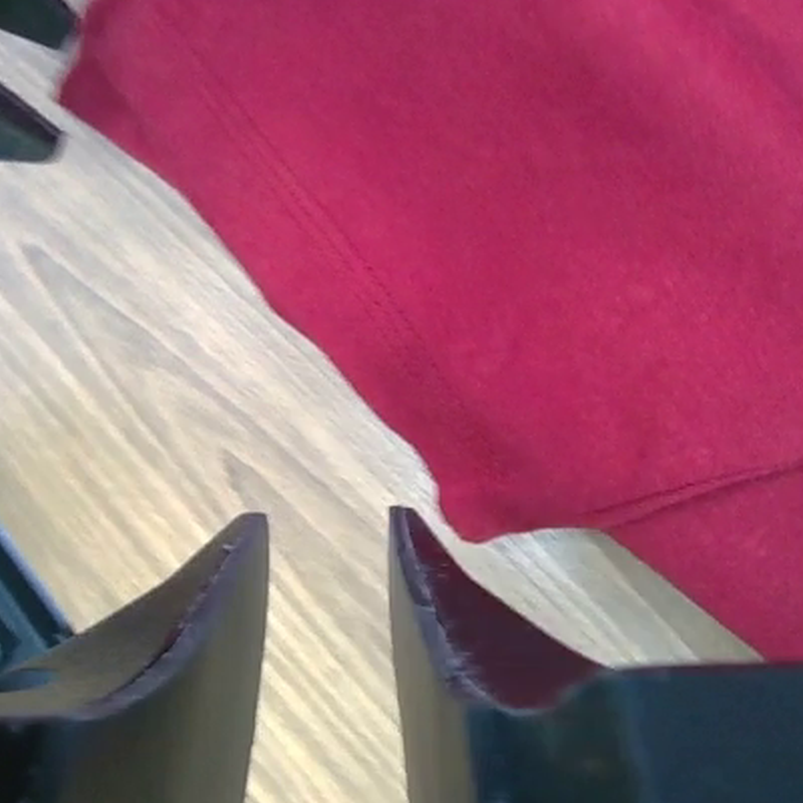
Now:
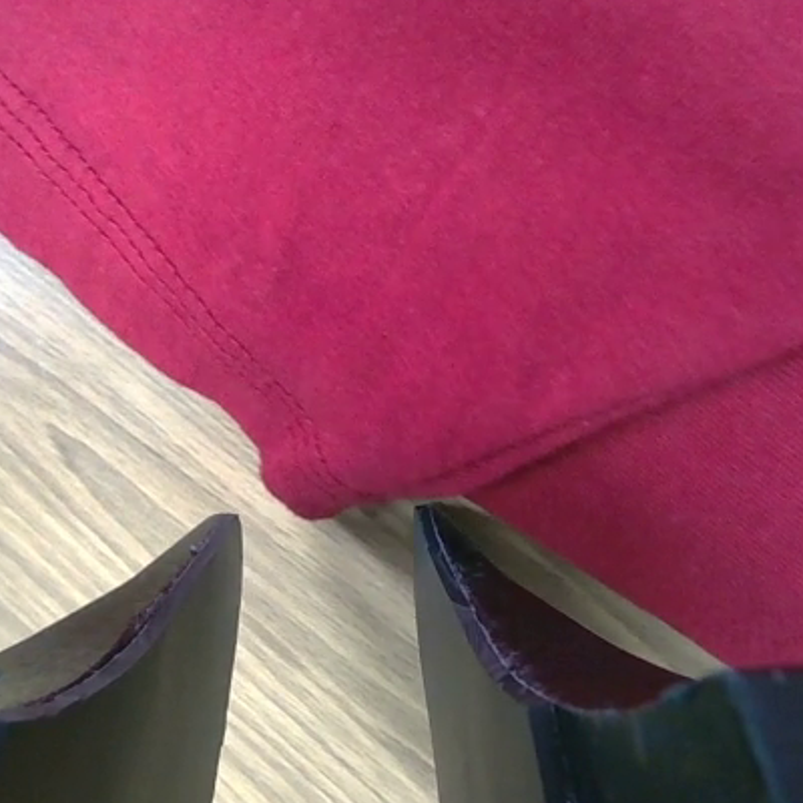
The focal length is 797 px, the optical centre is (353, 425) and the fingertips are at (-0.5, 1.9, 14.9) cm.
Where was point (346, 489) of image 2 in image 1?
[516, 519]
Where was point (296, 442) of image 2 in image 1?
[480, 480]
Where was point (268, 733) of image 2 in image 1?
[360, 730]
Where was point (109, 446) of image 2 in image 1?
[277, 473]
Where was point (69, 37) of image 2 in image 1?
[367, 179]
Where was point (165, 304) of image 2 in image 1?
[404, 367]
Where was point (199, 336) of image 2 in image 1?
[425, 394]
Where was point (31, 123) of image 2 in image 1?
[327, 230]
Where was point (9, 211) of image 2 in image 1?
[289, 286]
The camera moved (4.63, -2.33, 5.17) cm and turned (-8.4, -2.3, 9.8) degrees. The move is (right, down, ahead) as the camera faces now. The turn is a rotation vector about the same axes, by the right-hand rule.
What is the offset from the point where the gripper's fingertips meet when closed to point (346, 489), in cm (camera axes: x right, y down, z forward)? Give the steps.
Same point in image 1: (516, 519)
Lens distortion: small
With the camera's turn undone = (516, 519) rotated by (8.4, 2.3, -9.8) degrees = (553, 371)
Shift in x = 553 - 346 = 207 px
Pixels from centre = 553 - 353 = 200 px
Depth = (focal length * move right - pixels from centre * move ahead) / shift = (797 * 4.63 - 200 * 5.17) / 207 = (3690.11 - 1034) / 207 = 2656.11 / 207 = 12.8 cm
Right of the camera = (x - centre x) * depth / focal length = (346 - 353) * 12.8 / 797 = -0.1 cm
Down from the camera = (y - centre y) * depth / focal length = (489 - 425) * 12.8 / 797 = 1.0 cm
Offset = (right, down, depth) - fingertips = (-0.1, 1.0, 12.8) - (-0.5, 1.9, 14.9) = (0.4, -0.9, -2.1) cm
Would the fingertips close on that exact spot? no
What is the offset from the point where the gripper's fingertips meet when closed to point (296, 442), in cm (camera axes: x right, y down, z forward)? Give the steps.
Same point in image 1: (480, 480)
Lens distortion: small
With the camera's turn undone = (480, 480) rotated by (8.4, 2.3, -9.8) degrees = (511, 338)
Shift in x = 511 - 296 = 215 px
Pixels from centre = 511 - 353 = 158 px
Depth = (focal length * move right - pixels from centre * move ahead) / shift = (797 * 4.63 - 158 * 5.17) / 215 = (3690.11 - 816.86) / 215 = 2873.25 / 215 = 13.4 cm
Right of the camera = (x - centre x) * depth / focal length = (296 - 353) * 13.4 / 797 = -1.0 cm
Down from the camera = (y - centre y) * depth / focal length = (442 - 425) * 13.4 / 797 = 0.3 cm
Offset = (right, down, depth) - fingertips = (-1.0, 0.3, 13.4) - (-0.5, 1.9, 14.9) = (-0.5, -1.6, -1.5) cm
Would the fingertips close on that exact spot? no
